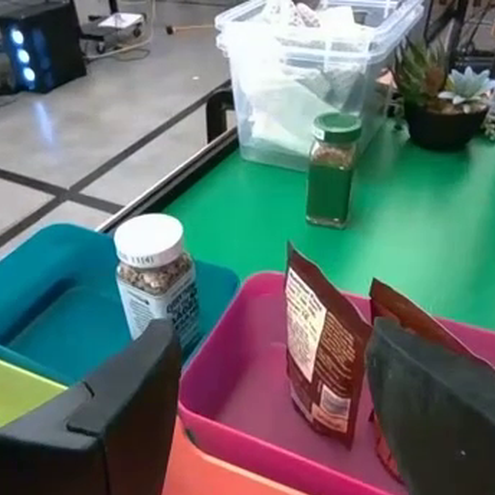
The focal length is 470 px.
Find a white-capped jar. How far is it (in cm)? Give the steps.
Pixel: (156, 272)
Edges: (119, 286), (195, 278)
Span in pixels = √((195 − 119)² + (286 − 278)²) = 76 px
Physical span ≈ 5.2 cm
Depth = focal length × physical span ÷ span in pixels = 470 × 5.2 ÷ 76 = 32.2 cm
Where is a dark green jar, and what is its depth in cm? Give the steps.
Pixel: (337, 127)
Edges: (324, 224), (339, 113)
Span in pixels = √((339 − 324)² + (224 − 113)²) = 112 px
Physical span ≈ 11.1 cm
Depth = focal length × physical span ÷ span in pixels = 470 × 11.1 ÷ 112 = 46.6 cm
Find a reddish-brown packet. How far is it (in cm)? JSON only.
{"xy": [328, 328], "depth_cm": 24.8}
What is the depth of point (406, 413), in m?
0.085
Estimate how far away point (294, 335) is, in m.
0.289
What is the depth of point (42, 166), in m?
2.383
